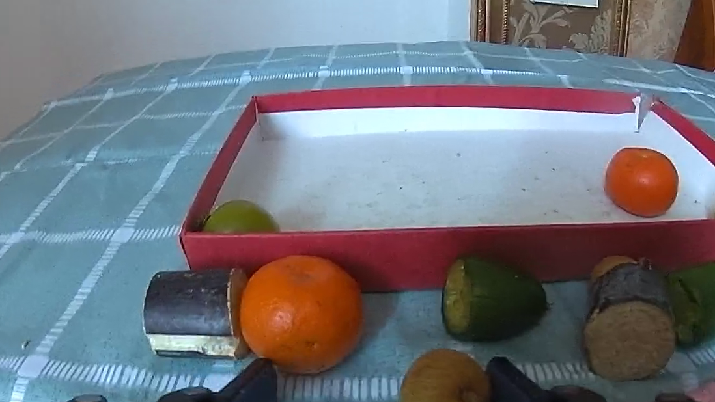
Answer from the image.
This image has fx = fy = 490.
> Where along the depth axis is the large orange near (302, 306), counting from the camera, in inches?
6.0
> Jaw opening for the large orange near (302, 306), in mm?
41
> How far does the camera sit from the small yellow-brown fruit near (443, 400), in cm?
13.1
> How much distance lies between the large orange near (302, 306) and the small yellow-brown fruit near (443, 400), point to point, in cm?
5.3
